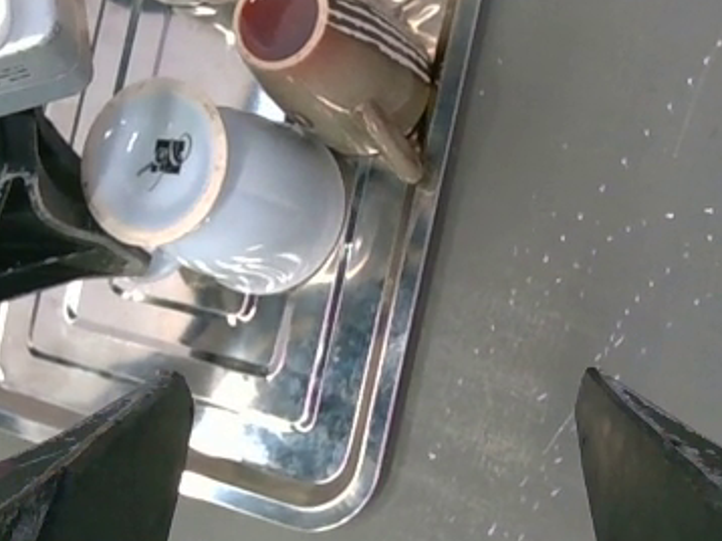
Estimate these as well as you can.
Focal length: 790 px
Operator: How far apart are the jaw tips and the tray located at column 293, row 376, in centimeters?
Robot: 24.2
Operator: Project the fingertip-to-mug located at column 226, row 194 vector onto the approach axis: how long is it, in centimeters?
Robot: 14.1
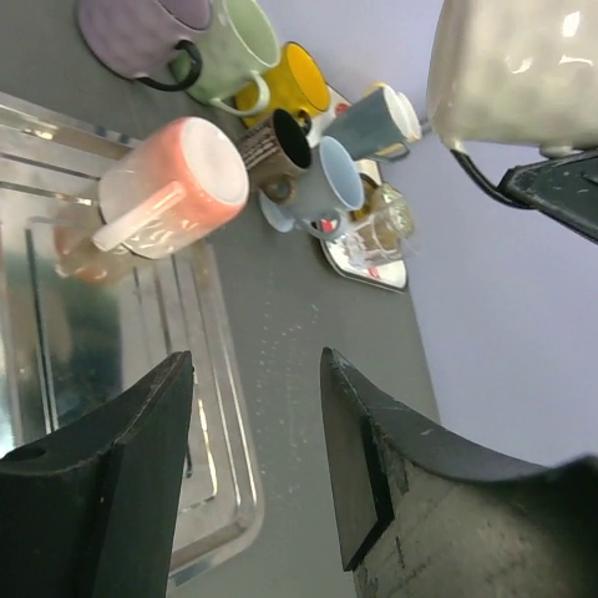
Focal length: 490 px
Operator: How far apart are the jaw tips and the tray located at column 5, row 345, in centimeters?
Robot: 21.0
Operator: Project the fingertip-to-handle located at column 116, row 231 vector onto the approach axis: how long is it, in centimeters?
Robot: 17.0
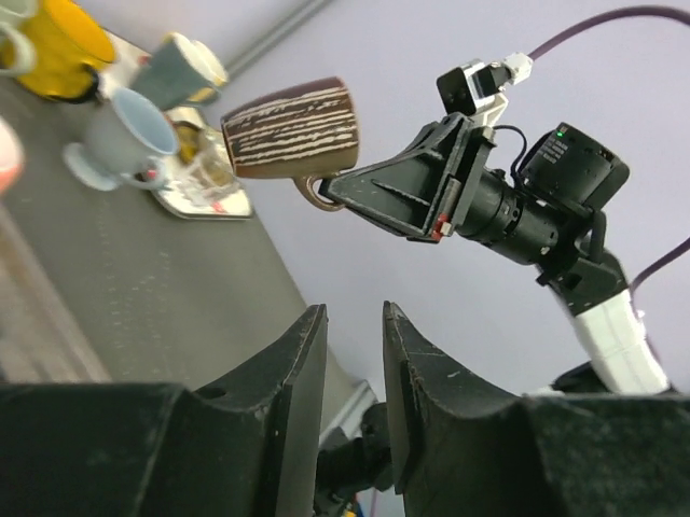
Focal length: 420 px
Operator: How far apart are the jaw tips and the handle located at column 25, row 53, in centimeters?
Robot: 43.2
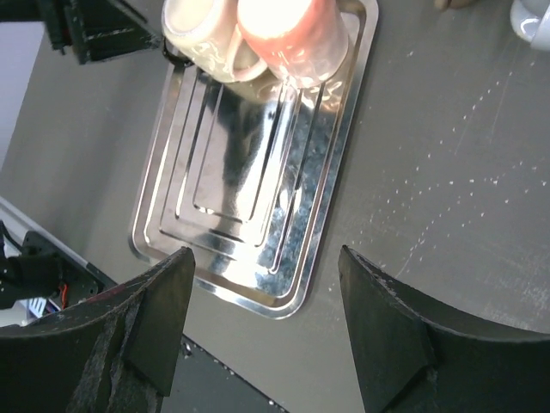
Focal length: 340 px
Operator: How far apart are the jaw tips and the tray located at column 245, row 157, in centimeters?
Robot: 25.5
